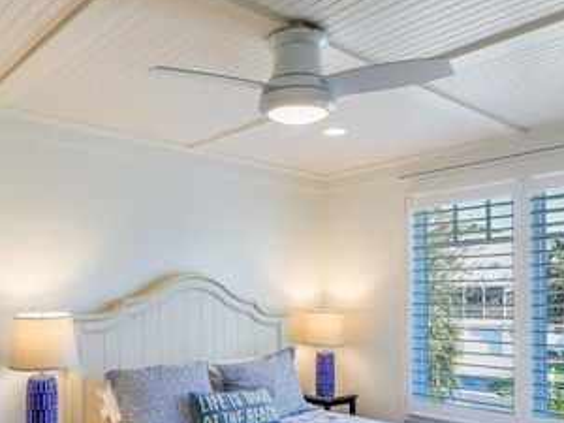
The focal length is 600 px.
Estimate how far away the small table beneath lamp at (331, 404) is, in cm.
429.3
